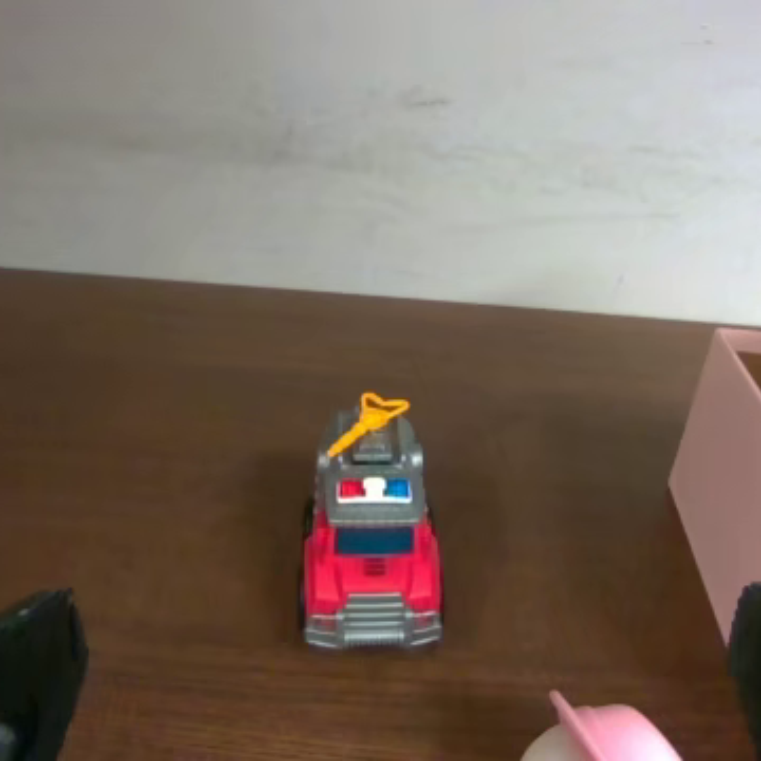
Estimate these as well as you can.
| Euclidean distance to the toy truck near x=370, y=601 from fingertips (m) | 0.191 |
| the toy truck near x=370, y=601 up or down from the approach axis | down |
